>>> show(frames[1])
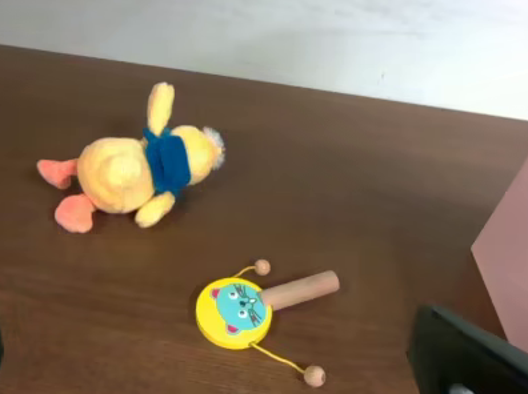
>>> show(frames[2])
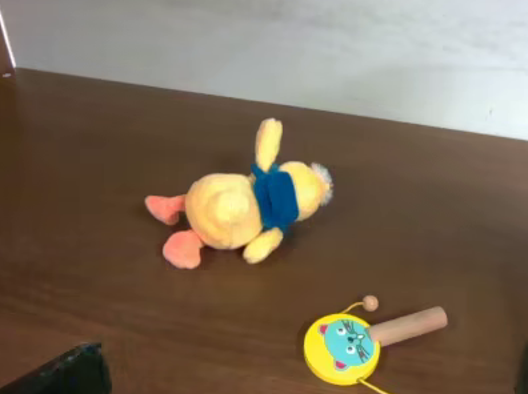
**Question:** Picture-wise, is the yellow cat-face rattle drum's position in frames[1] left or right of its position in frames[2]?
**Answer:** Left

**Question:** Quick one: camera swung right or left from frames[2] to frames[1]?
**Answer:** Right

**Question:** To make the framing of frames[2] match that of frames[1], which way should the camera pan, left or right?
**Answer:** Right

